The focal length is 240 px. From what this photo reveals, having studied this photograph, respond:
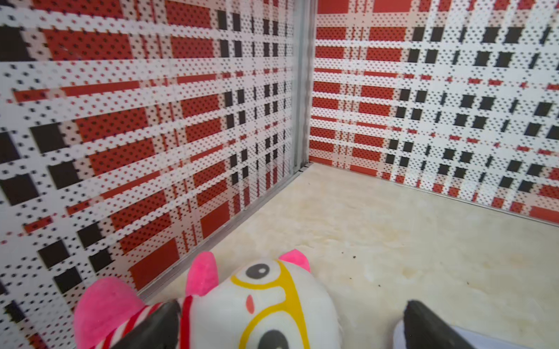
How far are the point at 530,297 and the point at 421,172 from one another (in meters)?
0.294

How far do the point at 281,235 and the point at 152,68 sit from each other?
26.0 cm

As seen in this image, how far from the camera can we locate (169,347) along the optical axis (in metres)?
0.088

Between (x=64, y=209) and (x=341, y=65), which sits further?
(x=341, y=65)

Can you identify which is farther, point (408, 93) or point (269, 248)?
point (408, 93)

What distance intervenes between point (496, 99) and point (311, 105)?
35.9cm

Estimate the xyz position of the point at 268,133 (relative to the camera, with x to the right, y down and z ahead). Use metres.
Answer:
(-0.022, -0.082, 0.511)

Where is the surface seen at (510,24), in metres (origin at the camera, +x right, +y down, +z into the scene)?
(0.371, -0.225, 0.363)

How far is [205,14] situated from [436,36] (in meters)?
0.393

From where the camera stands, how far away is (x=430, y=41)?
42.3 centimetres

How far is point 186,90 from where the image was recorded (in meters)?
0.325

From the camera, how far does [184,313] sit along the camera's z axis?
0.173 m

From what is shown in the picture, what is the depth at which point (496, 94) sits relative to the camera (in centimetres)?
40.3

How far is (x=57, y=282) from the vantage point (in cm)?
24.7

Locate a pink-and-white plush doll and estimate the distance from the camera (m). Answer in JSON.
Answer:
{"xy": [270, 319], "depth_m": 0.159}

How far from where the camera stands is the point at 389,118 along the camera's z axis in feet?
1.662

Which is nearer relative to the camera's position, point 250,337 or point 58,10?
point 250,337

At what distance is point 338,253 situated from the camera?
322 millimetres
